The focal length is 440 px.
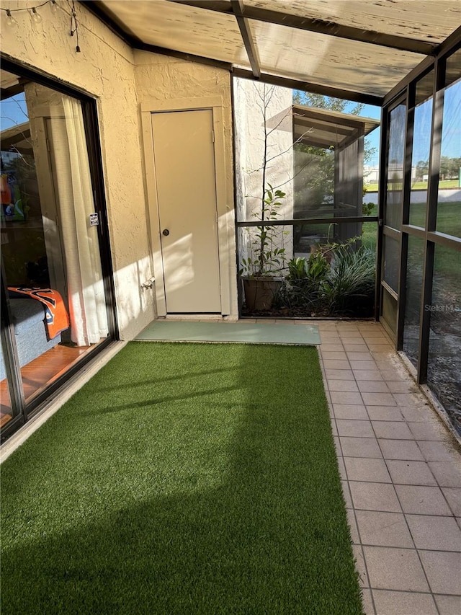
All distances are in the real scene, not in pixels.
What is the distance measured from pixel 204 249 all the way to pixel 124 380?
204 cm

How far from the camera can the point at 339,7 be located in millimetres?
2479

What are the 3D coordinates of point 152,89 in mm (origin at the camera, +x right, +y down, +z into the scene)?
(-827, -2302, 4676)

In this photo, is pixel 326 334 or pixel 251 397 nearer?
pixel 251 397

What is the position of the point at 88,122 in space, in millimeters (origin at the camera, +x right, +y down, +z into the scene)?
(-1213, -1586, 3787)

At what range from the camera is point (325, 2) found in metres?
2.44

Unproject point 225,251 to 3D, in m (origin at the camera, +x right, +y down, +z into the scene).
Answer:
(-0.06, -0.63, 4.95)

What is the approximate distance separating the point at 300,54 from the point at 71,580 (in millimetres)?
3747

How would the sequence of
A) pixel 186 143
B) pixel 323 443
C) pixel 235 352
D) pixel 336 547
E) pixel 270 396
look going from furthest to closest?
pixel 186 143, pixel 235 352, pixel 270 396, pixel 323 443, pixel 336 547

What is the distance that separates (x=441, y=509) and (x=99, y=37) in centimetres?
418

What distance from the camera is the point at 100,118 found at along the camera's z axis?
3.87 metres

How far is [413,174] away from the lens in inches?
140

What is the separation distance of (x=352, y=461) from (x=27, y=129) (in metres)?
2.99

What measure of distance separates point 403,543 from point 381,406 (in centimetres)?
123

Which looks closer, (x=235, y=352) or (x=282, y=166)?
(x=235, y=352)

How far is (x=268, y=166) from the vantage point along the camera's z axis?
5.11 metres

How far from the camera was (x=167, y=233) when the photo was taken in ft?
16.4

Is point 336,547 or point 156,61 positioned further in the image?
point 156,61

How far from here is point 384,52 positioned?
120 inches

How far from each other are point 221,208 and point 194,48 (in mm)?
1547

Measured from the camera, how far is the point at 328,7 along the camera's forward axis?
2510 mm

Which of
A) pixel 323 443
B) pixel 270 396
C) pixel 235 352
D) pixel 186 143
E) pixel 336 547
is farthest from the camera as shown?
pixel 186 143

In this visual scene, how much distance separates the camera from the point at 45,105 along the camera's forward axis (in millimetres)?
3201
